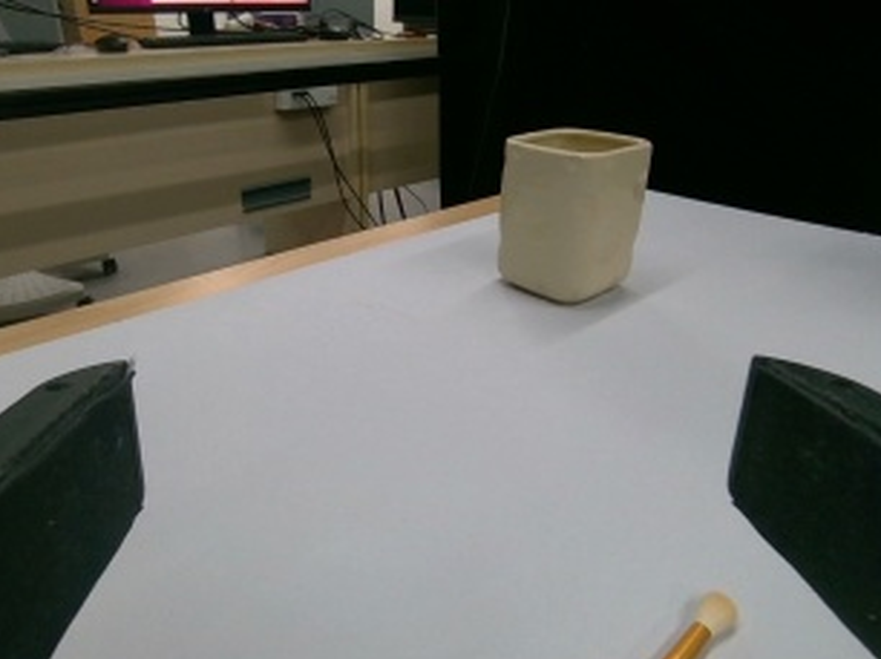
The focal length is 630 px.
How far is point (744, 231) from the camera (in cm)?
58.5
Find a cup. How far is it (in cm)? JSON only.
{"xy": [574, 185], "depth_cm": 40.2}
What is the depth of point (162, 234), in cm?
152.4
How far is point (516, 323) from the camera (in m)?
0.42
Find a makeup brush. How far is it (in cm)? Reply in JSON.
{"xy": [712, 623], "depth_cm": 21.0}
